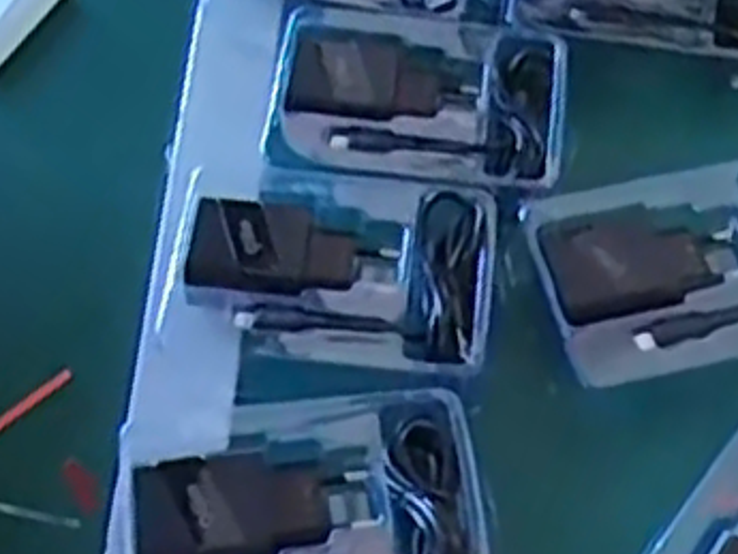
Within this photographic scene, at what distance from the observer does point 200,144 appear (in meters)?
0.521

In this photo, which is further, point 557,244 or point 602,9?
point 602,9

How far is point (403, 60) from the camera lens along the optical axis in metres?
0.536

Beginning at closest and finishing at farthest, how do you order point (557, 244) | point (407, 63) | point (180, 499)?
point (180, 499), point (557, 244), point (407, 63)

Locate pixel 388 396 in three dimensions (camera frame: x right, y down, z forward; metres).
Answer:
(0.007, 0.043, 0.442)

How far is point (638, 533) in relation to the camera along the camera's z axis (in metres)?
0.444

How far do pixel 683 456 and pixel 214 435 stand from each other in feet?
0.568

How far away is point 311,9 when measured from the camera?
537 millimetres

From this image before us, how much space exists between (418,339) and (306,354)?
0.136ft

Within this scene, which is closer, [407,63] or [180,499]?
[180,499]

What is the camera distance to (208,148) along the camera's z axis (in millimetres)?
515

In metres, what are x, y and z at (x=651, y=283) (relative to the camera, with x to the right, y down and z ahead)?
(0.106, 0.002, 0.462)

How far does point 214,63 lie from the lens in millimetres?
554

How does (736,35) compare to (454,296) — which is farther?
(736,35)

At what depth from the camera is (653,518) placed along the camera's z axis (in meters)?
0.446

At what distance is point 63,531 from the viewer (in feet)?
1.482

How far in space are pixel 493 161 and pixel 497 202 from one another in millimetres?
18

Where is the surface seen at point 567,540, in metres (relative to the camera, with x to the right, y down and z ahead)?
(0.072, 0.095, 0.440)

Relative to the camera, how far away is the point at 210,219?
48.4 centimetres

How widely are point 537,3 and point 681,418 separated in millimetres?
203

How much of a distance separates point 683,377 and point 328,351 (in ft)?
0.436

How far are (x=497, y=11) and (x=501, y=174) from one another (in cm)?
9.2

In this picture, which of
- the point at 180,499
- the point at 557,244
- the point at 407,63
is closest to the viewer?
the point at 180,499
